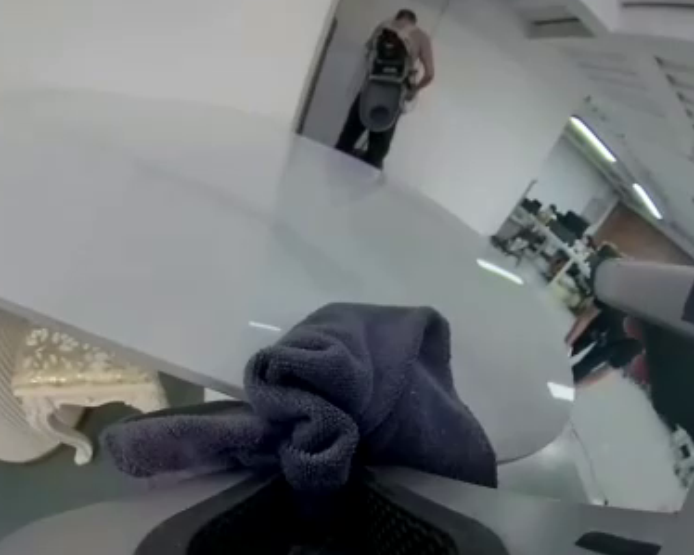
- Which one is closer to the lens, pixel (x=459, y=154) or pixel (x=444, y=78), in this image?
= pixel (x=444, y=78)
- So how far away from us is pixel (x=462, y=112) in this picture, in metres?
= 2.84
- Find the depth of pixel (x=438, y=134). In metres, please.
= 2.96
